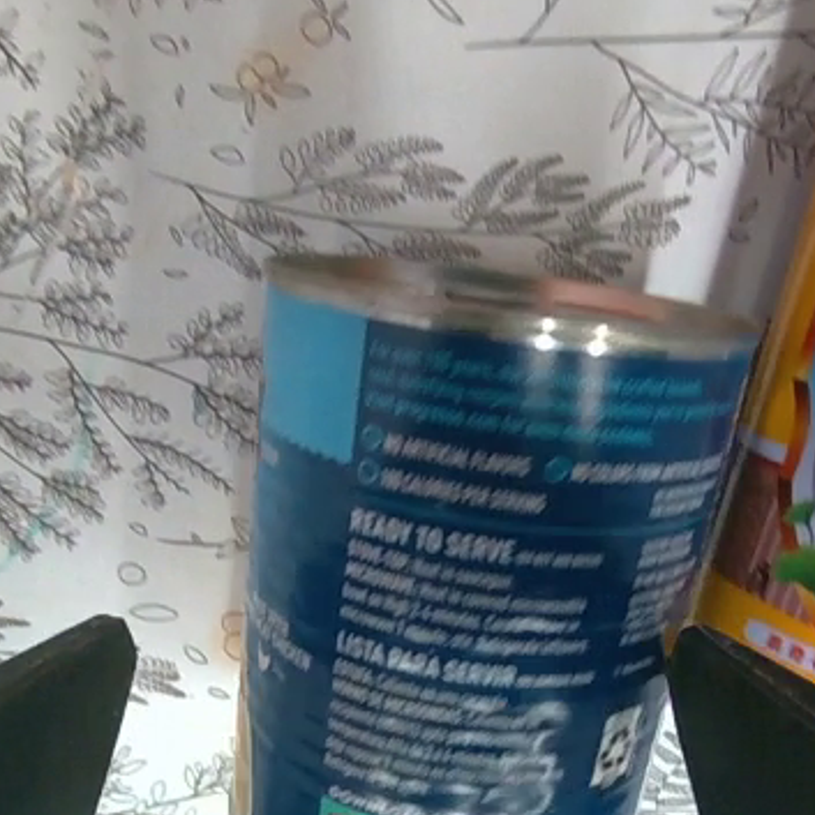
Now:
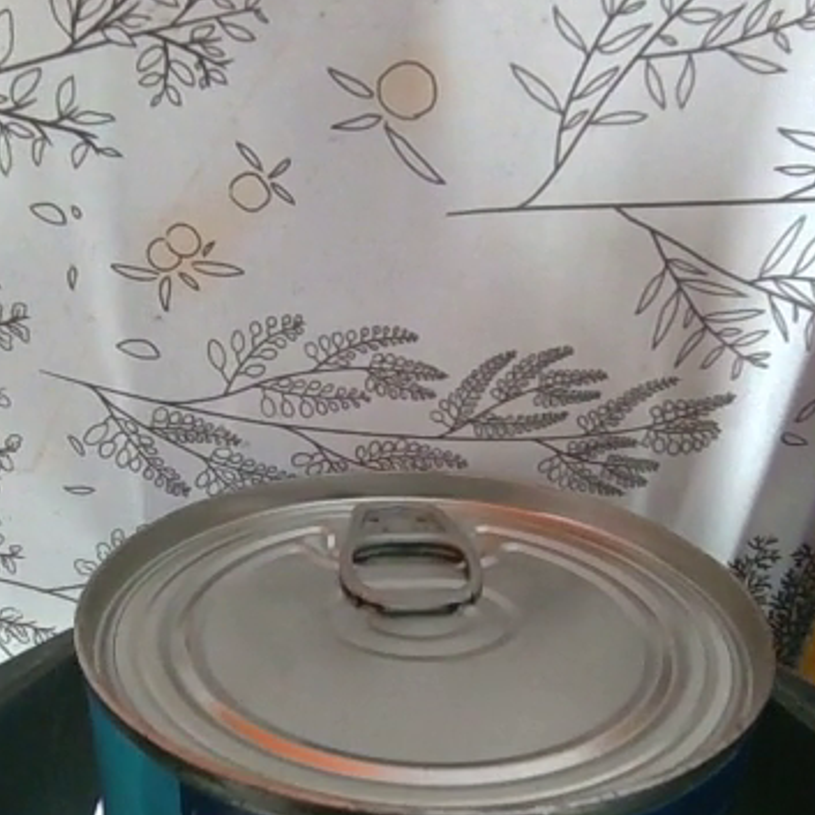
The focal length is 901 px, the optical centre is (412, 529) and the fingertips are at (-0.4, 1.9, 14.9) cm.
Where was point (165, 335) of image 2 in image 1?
[248, 144]
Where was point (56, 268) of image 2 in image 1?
[168, 89]
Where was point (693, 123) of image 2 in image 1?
out of view
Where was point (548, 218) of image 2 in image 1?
[542, 51]
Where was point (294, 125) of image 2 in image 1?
out of view
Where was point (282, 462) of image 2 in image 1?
[336, 252]
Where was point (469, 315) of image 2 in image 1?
[483, 129]
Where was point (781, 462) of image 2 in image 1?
[730, 256]
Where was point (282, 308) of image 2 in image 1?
[339, 122]
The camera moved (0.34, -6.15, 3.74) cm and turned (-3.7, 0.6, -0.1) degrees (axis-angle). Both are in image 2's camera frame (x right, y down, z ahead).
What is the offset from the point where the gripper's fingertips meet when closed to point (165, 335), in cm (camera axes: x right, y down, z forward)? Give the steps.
Match in image 1: (248, 144)
Lens distortion: small
Without the rotation = (248, 144) rotated by (3.7, -0.6, 0.1) degrees = (234, 72)
Shift in y = 72 - 335 = -263 px
Pixels from centre = 72 - 529 = -457 px
Depth = (focal length * move down - pixels from centre * move ahead) / shift = (901 * (-6.15) - (-457) * 3.74) / (-263) = (-5541.15 - (-1709.18)) / (-263) = -3831.97 / (-263) = 14.6 cm
Right of the camera = (x - centre x) * depth / focal length = (165 - 412) * 14.6 / 901 = -4.0 cm
Down from the camera = (y - centre y) * depth / focal length = (335 - 529) * 14.6 / 901 = -3.1 cm
From the fingertips = (right, down, depth) - fingertips = (-4.0, -3.1, 14.6) - (-0.4, 1.9, 14.9) = (-3.6, -5.0, -0.3) cm
If I closed now, would that point be between the fingertips? no
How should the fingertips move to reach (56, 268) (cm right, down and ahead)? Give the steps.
Match in image 1: (168, 89)
Lens distortion: small
Without the rotation = (168, 89) rotated by (3.7, -0.6, 0.1) degrees = (150, 13)
Shift in y = 13 - 268 = -255 px
Pixels from centre = 13 - 529 = -516 px
Depth = (focal length * move down - pixels from centre * move ahead) / shift = (901 * (-6.15) - (-516) * 3.74) / (-255) = (-5541.15 - (-1929.84)) / (-255) = -3611.31 / (-255) = 14.2 cm
Right of the camera = (x - centre x) * depth / focal length = (56 - 412) * 14.2 / 901 = -5.6 cm
Down from the camera = (y - centre y) * depth / focal length = (268 - 529) * 14.2 / 901 = -4.1 cm
From the fingertips = (right, down, depth) - fingertips = (-5.6, -4.1, 14.2) - (-0.4, 1.9, 14.9) = (-5.2, -6.0, -0.7) cm
If I closed now, would that point be between the fingertips? no
